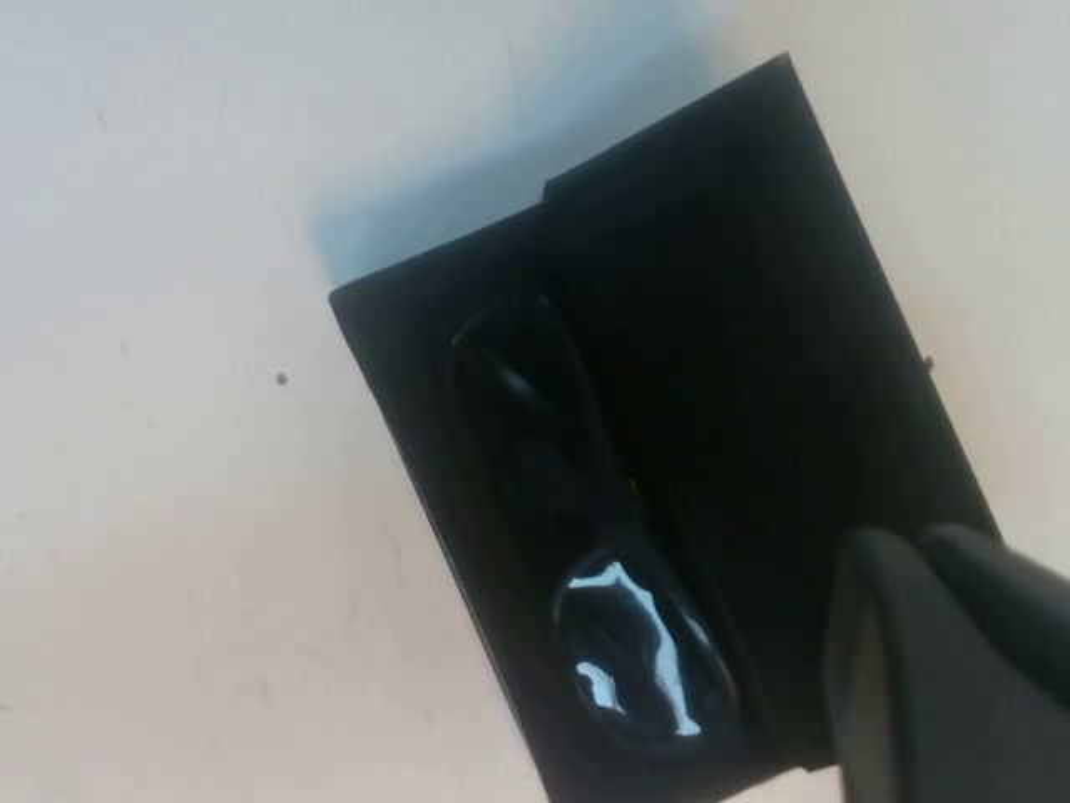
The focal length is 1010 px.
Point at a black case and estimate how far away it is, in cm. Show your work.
Pixel: (704, 260)
Opposite edges: (558, 178), (820, 765)
Size in the image = √((820 - 558)² + (765 - 178)²) = 643 px
Real size ≈ 17.0 cm
Distance from the camera = focal length × real size / size in the image = 1010 × 17.0 / 643 = 26.7 cm
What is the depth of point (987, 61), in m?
0.315
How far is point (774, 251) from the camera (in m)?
0.257
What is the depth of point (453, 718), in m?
0.308
